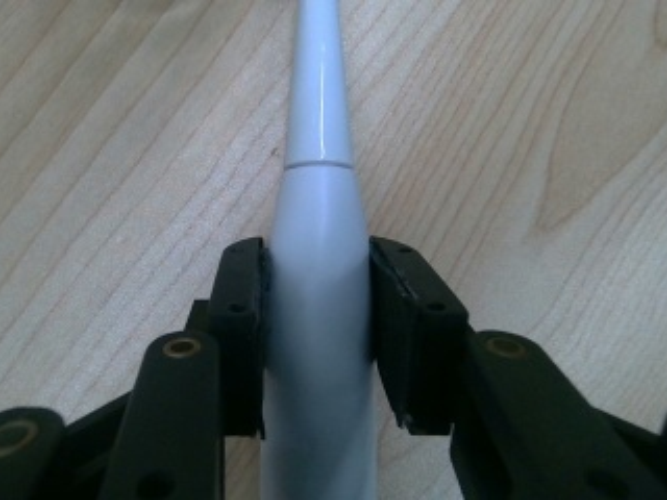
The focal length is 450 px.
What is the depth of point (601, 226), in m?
0.113
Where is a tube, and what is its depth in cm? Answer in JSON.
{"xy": [319, 444], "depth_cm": 8.3}
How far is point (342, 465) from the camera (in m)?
0.083
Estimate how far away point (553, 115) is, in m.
0.114
